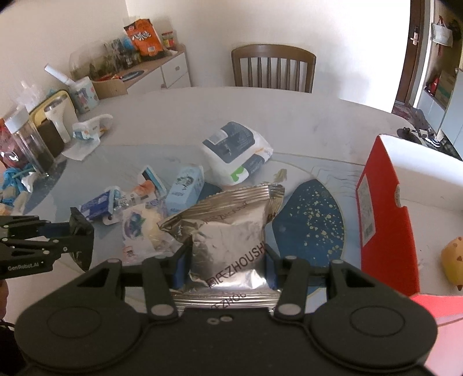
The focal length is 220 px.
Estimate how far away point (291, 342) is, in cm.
4.4
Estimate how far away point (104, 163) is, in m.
0.420
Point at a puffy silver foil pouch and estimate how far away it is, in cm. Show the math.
Pixel: (225, 225)
Endpoints: (220, 192), (225, 290)
Size in pixels = √((225 − 220)² + (290 − 192)²) = 98 px
Actual size ≈ 6.0 cm
Depth = focal length × actual size / size in pixels = 220 × 6.0 / 98 = 13.5 cm
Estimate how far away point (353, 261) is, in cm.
23.7
